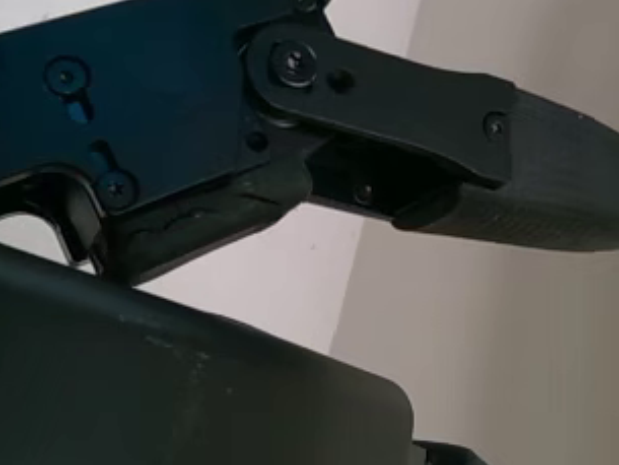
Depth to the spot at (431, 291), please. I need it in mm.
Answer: 905mm, roughly.
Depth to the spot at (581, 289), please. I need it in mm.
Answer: 846mm, roughly.
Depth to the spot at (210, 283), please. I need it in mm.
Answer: 481mm, roughly.
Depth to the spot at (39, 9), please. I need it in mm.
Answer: 331mm, roughly.
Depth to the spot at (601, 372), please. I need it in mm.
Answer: 803mm, roughly.
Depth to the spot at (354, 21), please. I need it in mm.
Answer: 651mm, roughly.
